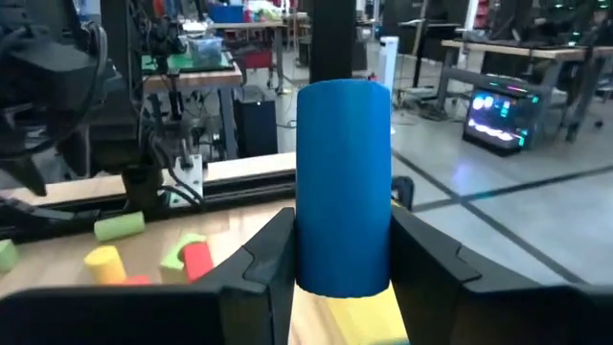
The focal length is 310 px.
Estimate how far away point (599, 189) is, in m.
2.164
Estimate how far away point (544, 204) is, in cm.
200.2
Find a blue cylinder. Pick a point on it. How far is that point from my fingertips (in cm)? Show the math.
Where the fingertips would meet: pixel (335, 224), depth ≈ 10.9 cm
Blue cylinder: pixel (343, 145), depth ≈ 8.5 cm
Forward = object depth - fingertip depth = 8.5 - 10.9 = -2.4 cm
Right of the fingertips ≈ 0.0 cm
Down from the fingertips ≈ -2.6 cm
Total distance = √(forward² + right² + down²) = √((-2.4)² + 0.0² + (-2.6)²) = 3.5 cm
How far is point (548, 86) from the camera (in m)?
2.552
